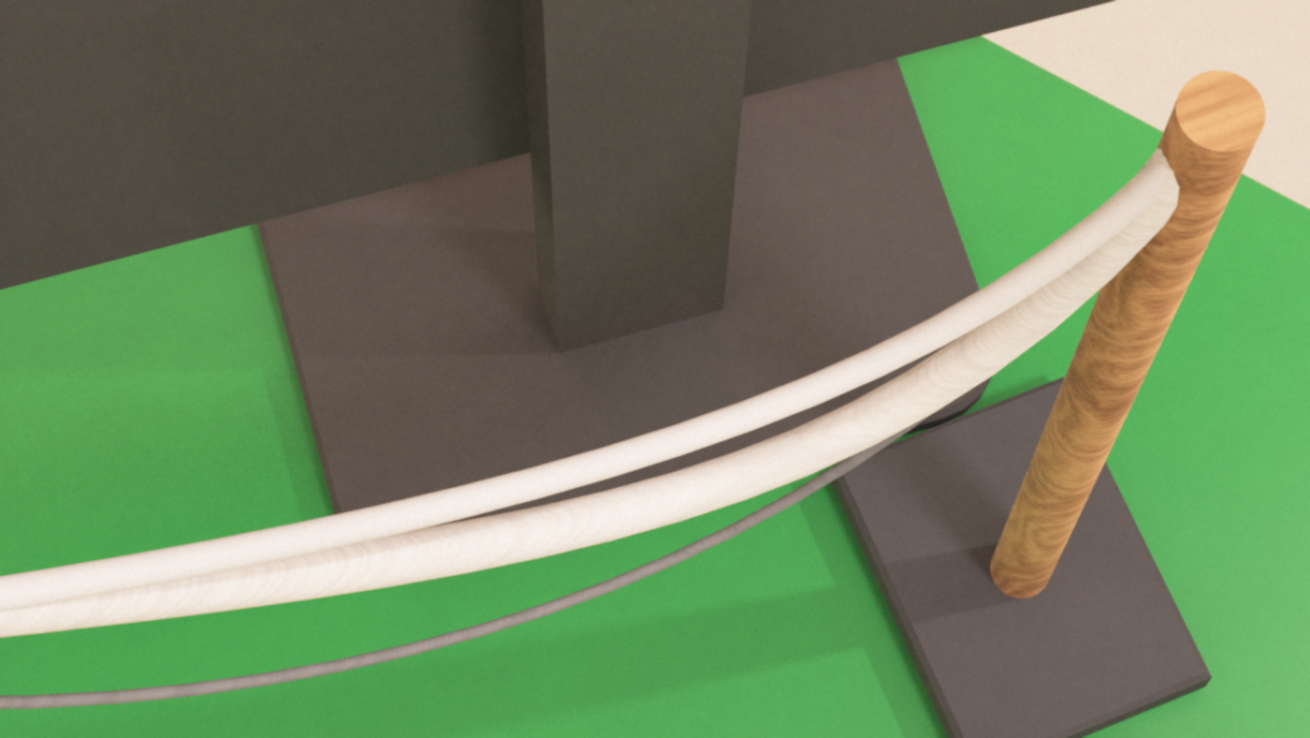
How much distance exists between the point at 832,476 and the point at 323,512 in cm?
24.8

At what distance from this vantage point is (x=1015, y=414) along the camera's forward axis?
0.937 meters

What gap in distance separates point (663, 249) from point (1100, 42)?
1170 mm

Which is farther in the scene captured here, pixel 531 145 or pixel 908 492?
pixel 908 492

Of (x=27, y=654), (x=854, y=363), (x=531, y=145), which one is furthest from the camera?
(x=27, y=654)

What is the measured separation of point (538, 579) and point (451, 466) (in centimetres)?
4.5

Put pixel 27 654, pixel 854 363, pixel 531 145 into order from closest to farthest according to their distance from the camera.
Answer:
pixel 854 363 → pixel 531 145 → pixel 27 654

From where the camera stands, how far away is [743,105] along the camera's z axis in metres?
0.980

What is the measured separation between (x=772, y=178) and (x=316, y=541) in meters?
0.375

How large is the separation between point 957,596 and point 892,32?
0.179 m

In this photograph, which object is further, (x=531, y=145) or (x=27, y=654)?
(x=27, y=654)

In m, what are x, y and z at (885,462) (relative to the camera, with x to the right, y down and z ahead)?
(0.073, 0.029, 0.931)

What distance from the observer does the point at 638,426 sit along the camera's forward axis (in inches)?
36.97

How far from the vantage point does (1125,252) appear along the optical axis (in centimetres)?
65.7

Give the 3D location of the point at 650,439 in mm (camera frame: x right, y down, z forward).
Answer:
(-1, 16, 664)

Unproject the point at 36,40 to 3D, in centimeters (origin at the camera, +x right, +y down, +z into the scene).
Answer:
(-15.2, -8.1, 72.6)

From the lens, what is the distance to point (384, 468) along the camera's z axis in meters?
0.933

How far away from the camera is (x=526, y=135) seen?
85.5 cm

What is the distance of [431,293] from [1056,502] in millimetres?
232

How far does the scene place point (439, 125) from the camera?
2.731 feet

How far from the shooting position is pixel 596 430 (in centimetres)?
93.8

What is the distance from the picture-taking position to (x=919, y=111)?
991mm
